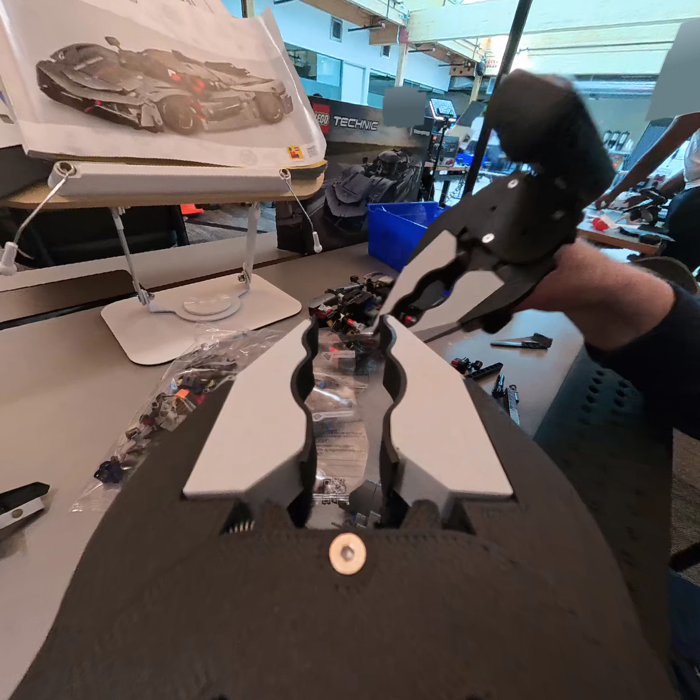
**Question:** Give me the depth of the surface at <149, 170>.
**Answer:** 258 millimeters.

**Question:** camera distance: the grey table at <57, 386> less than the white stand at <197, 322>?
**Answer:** Yes.

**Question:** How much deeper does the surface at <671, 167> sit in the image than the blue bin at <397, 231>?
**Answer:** 1407 millimeters.

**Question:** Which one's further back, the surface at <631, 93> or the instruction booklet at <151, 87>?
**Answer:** The surface at <631, 93>.

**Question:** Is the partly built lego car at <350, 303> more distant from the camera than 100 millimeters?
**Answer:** Yes.

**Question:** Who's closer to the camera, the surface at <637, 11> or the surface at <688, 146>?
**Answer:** The surface at <688, 146>.

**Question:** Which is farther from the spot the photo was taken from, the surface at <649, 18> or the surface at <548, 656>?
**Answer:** The surface at <649, 18>.

